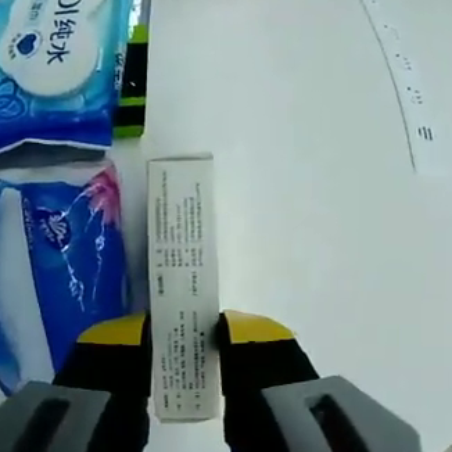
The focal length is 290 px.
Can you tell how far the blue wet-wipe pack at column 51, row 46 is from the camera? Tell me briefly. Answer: Approximately 15.0 cm.
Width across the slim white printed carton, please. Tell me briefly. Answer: Best guess: 2.8 cm.
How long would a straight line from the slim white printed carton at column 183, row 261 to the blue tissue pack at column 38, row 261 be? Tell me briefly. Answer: About 6.2 cm apart.
